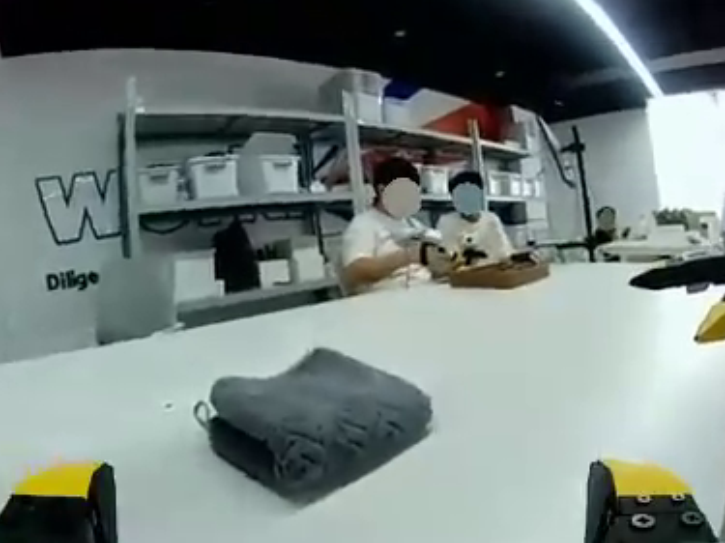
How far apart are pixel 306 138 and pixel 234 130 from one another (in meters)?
0.63

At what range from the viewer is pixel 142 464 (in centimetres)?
33.7

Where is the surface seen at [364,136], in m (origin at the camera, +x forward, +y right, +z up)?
(3.084, 0.020, 1.056)

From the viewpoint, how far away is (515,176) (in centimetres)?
403.3

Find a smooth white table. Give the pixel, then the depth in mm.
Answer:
(495, 406), 433 mm

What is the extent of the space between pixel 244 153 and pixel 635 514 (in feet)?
8.76

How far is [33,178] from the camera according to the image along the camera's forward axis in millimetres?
2078

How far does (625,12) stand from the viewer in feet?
8.39

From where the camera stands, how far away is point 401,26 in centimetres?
302.3

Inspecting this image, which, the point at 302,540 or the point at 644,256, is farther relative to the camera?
the point at 644,256

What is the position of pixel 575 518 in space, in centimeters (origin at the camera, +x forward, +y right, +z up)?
(21.9, 15.1, -16.9)

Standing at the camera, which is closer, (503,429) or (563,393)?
(503,429)

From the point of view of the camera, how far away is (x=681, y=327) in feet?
1.94

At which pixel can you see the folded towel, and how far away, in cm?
[316,416], 33.5 cm

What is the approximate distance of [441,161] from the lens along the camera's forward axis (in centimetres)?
380.5

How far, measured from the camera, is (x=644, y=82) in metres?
3.34

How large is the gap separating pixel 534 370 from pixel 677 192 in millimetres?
4712

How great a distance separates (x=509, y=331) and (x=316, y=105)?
3106 mm
